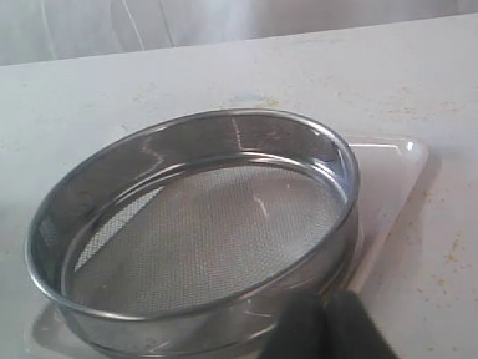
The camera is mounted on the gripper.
Does a leftward translation of the gripper move it away from the white tray located at x=391, y=162? Write 1 for yes and 0 for no.
1
In comparison with the white tray located at x=391, y=162, is the sieve positioned left or right in the photo?
left
To reach the sieve in this image, which way should the white tray located at x=391, y=162 go vertically?
down
